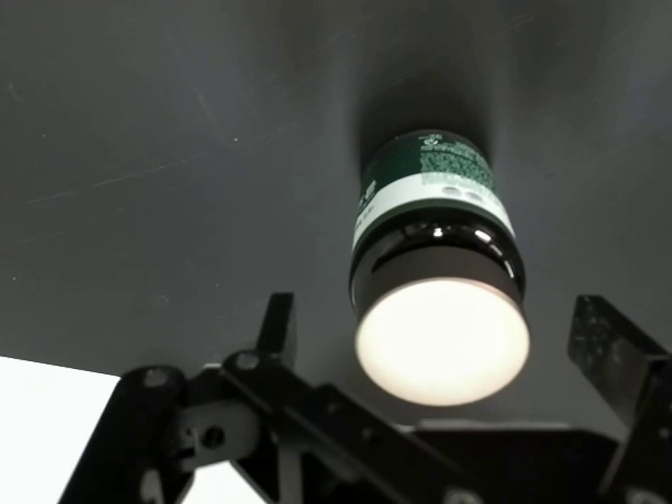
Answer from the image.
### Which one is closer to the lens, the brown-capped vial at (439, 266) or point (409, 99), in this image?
brown-capped vial at (439, 266)

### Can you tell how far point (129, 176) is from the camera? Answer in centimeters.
27.5

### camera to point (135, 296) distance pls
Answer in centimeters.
32.4

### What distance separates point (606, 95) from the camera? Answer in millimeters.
226

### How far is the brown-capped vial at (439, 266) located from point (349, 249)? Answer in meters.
0.121

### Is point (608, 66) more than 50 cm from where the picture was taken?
No

